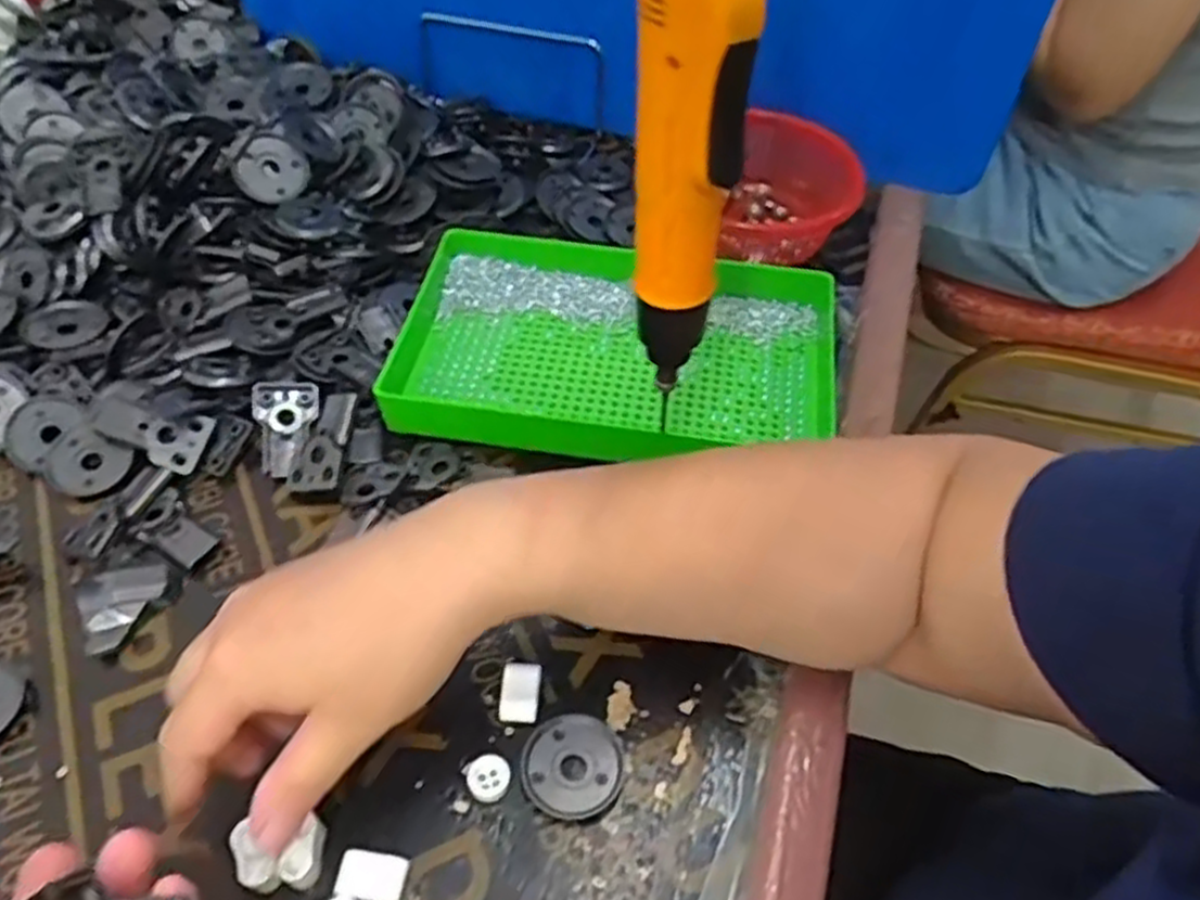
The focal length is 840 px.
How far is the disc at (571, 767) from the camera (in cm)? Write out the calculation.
Opposite edges: (571, 713), (571, 822)
True size ≈ 4.7 cm
Size in the image = 822 − 713 = 109 px
Depth = focal length × true size / size in the image = 840 × 4.7 / 109 = 36.2 cm
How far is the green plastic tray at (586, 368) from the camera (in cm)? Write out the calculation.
Opposite edges: (400, 328), (836, 382)
True size ≈ 26.0 cm
Size in the image = √((836 − 400)² + (382 − 328)²) = 439 px
Depth = focal length × true size / size in the image = 840 × 26.0 / 439 = 49.7 cm
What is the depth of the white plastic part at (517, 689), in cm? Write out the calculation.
Opposite edges: (523, 662), (516, 724)
True size ≈ 2.8 cm
Size in the image = √((523 − 516)² + (724 − 662)²) = 62 px
Depth = focal length × true size / size in the image = 840 × 2.8 / 62 = 37.9 cm
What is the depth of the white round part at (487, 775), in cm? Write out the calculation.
Opposite edges: (487, 753), (487, 803)
True size ≈ 2.2 cm
Size in the image = 803 − 753 = 50 px
Depth = focal length × true size / size in the image = 840 × 2.2 / 50 = 37.0 cm
